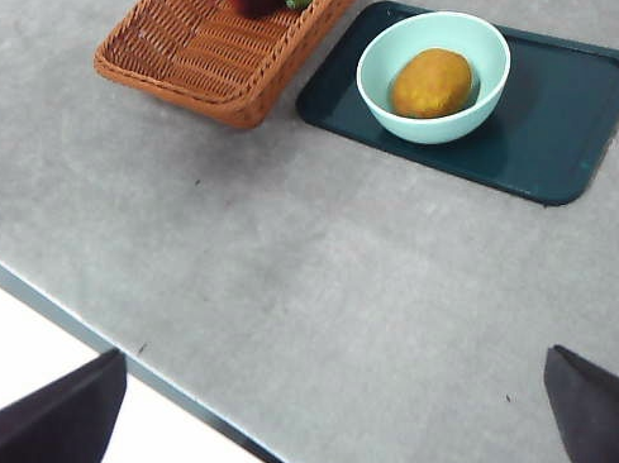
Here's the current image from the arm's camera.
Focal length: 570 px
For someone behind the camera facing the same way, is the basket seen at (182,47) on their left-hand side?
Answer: yes
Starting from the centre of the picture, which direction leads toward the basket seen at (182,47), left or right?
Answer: left
